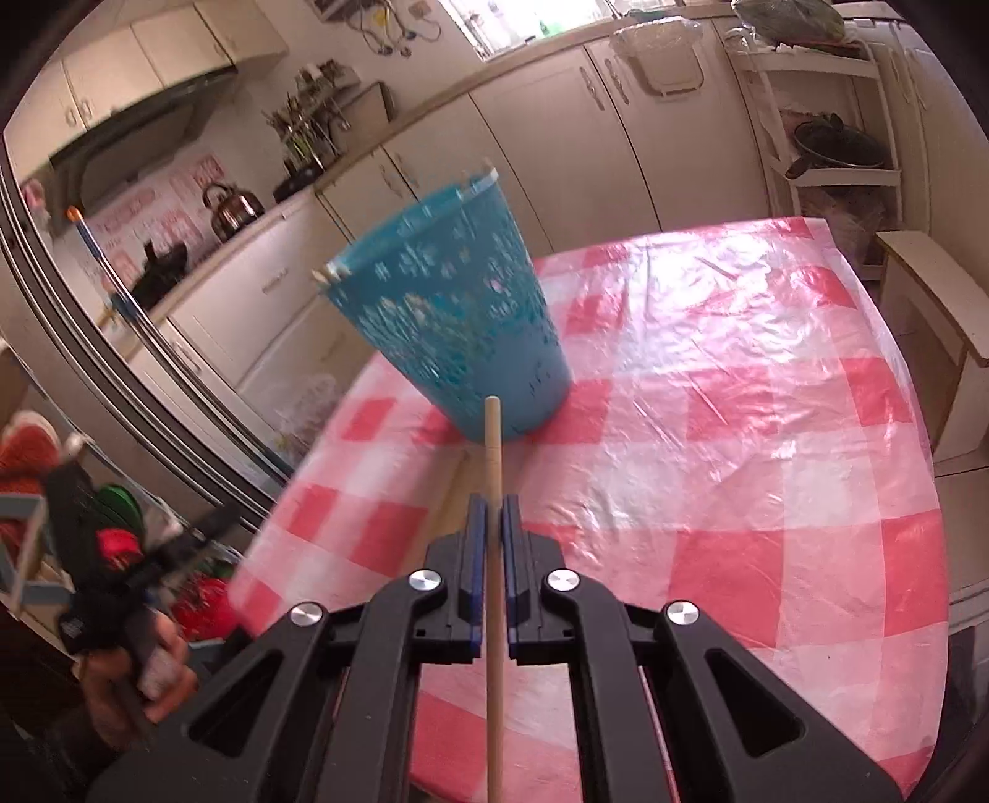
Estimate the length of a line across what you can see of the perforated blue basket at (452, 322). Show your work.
Physical size ~ 10.6 cm
Edges: (380, 352), (541, 288)
Size in the image = sqrt((541 - 380)**2 + (352 - 288)**2) = 173 px
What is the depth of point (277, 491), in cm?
77.9
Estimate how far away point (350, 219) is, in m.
1.304
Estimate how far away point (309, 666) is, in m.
0.054
